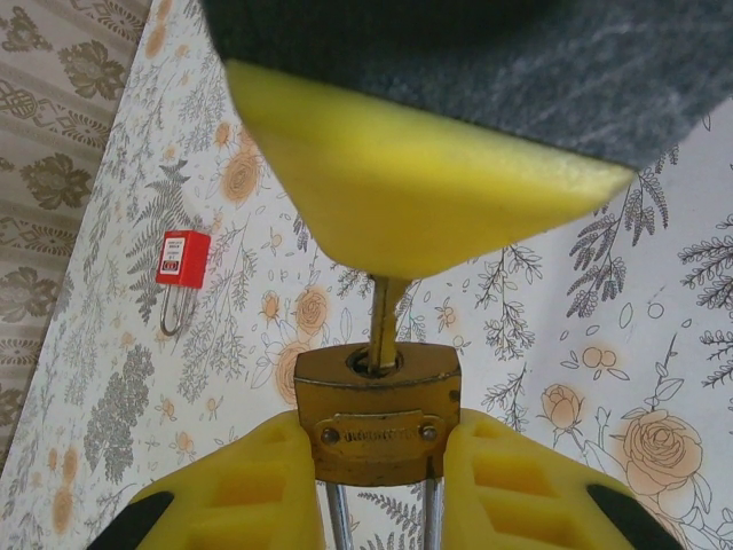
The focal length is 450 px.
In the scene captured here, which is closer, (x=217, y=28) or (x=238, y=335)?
(x=217, y=28)

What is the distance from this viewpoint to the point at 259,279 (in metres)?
0.330

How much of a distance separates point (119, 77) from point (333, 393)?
2.076 ft

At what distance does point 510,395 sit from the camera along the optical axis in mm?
214

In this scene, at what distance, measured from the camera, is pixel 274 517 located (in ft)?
0.192

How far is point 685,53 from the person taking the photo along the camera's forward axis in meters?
0.032

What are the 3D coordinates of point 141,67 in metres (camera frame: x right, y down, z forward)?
(-0.266, -0.242, 0.512)

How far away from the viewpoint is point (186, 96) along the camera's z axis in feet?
1.443

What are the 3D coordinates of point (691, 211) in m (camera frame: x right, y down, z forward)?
(0.136, -0.027, 0.187)

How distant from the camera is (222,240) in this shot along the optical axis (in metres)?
0.363

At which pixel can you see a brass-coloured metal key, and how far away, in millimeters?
(384, 327), 75 millimeters

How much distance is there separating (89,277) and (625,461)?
517 millimetres

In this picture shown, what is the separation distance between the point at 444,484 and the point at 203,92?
0.446 metres

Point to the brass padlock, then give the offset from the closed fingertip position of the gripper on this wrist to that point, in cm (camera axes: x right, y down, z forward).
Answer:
[378, 407], offset (0.0, -1.2, -1.6)

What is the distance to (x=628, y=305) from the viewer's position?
193 millimetres

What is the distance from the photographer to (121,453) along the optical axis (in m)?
0.388

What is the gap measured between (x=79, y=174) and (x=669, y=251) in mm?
617

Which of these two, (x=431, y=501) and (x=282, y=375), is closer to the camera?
(x=431, y=501)

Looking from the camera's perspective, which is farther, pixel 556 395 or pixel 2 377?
pixel 2 377
